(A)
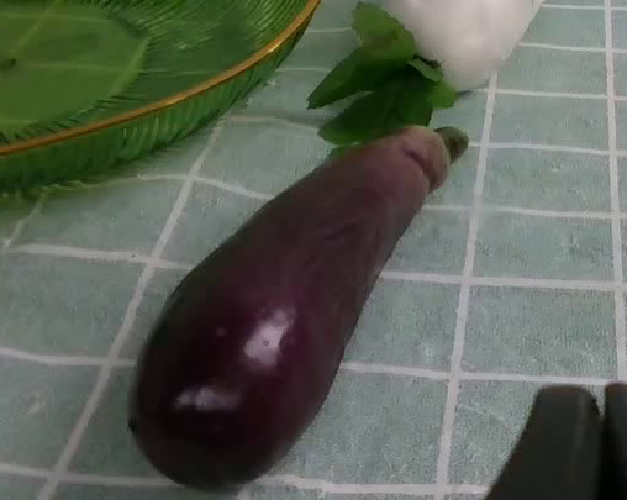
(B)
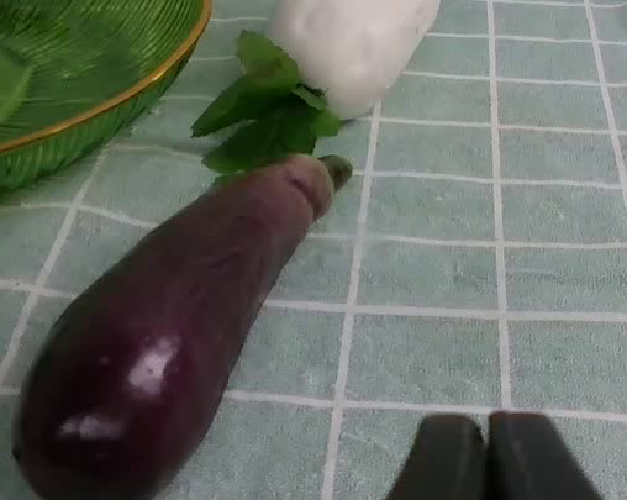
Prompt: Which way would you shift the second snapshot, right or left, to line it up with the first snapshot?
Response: right

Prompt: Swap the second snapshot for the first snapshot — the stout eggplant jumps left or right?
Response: right

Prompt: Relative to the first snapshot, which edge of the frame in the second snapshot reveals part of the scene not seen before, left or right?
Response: right

